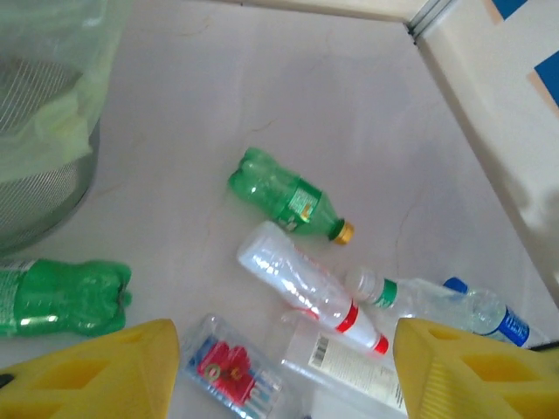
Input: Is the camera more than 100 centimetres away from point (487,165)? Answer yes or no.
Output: no
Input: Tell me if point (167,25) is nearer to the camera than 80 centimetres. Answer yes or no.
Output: yes
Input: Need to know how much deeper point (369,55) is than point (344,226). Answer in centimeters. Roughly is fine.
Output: 24 centimetres
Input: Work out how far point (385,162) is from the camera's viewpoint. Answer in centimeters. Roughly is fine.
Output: 55 centimetres
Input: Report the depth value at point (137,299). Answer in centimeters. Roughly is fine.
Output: 33 centimetres
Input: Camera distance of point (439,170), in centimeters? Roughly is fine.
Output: 60 centimetres
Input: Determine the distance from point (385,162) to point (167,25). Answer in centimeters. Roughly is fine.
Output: 38 centimetres
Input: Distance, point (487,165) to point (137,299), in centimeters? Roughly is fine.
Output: 71 centimetres
